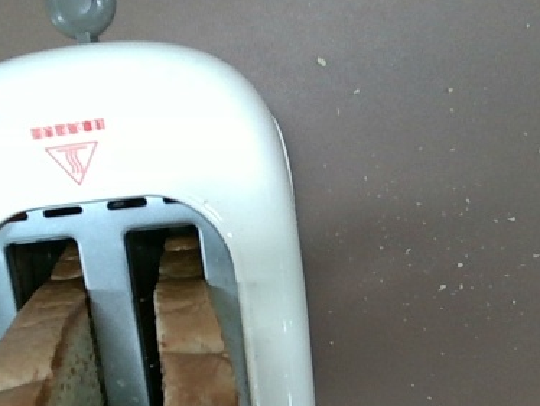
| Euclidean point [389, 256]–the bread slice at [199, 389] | 23.7 cm. |
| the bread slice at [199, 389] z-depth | 12.7 cm. |
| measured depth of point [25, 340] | 15.4 cm. |
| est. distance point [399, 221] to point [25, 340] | 24.3 cm. |
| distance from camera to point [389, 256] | 34.6 cm. |
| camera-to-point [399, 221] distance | 34.4 cm. |
